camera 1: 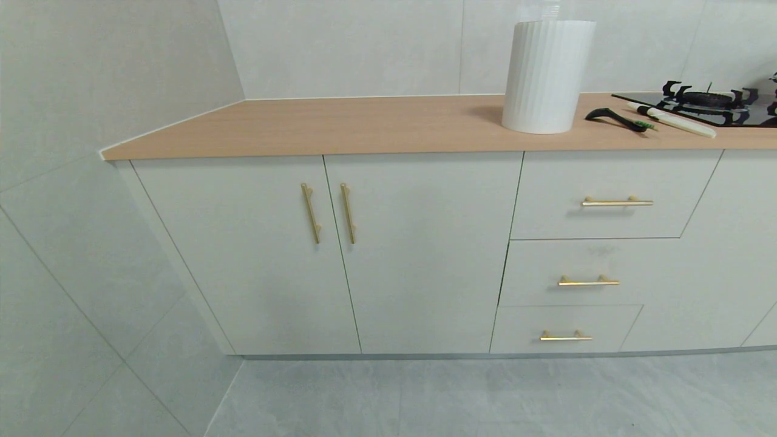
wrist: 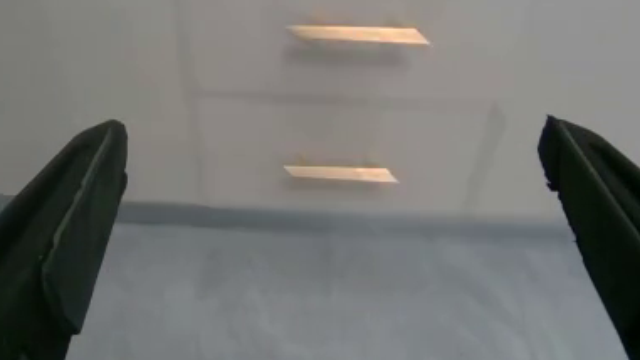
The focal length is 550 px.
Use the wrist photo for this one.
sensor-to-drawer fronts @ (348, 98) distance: 0.727m
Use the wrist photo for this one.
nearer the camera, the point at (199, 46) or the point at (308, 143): The point at (199, 46)
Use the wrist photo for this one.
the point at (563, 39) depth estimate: 0.677m
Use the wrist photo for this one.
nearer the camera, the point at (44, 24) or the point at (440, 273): The point at (44, 24)
